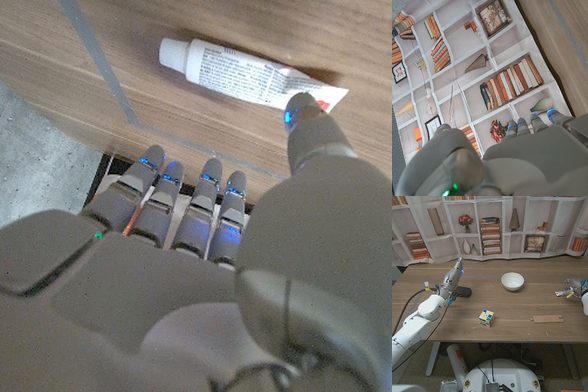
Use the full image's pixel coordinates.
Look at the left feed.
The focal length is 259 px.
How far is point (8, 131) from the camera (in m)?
0.443
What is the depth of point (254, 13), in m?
0.141
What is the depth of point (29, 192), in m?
0.540
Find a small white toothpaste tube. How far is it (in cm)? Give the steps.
Position in the image: (243, 75)
Opposite edges: (159, 50), (334, 105)
Size in pixels = √((334 - 159)² + (105 - 50)²) = 183 px
Actual size ≈ 11.8 cm
Depth = focal length · actual size / size in pixels = 259 · 11.8 / 183 = 16.7 cm
